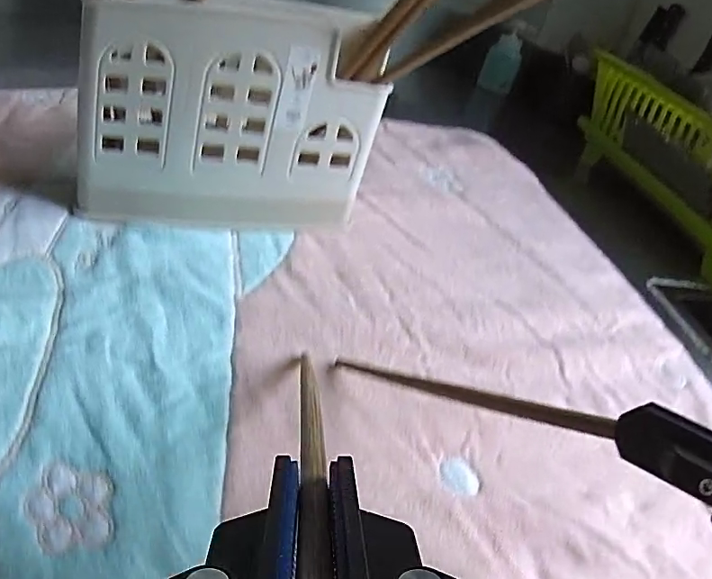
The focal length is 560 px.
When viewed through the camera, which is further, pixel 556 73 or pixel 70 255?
pixel 556 73

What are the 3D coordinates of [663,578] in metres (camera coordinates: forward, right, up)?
(0.227, 0.163, -0.144)

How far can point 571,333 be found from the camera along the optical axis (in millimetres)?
376

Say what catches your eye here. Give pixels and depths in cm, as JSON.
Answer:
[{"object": "pink towel", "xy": [492, 310], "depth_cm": 36.8}, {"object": "wooden chopstick", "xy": [314, 562], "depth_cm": 9.4}, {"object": "white utensil holder", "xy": [222, 121], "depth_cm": 32.1}]

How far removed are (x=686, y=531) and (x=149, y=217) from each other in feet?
1.256

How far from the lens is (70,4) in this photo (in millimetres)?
858

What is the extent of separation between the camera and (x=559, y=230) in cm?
52.5

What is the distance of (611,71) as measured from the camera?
770 millimetres

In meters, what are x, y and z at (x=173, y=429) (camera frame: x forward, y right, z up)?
(0.226, -0.079, -0.060)

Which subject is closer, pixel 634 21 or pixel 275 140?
pixel 275 140

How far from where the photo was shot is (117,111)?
0.300m

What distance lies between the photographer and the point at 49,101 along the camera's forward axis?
1.536 feet

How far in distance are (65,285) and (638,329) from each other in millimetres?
416

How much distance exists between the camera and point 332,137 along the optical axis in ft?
1.146

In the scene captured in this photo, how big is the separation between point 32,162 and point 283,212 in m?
0.203

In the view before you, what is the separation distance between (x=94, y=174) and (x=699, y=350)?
0.536 metres

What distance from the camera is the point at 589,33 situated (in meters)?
1.065

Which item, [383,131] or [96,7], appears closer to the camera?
[96,7]
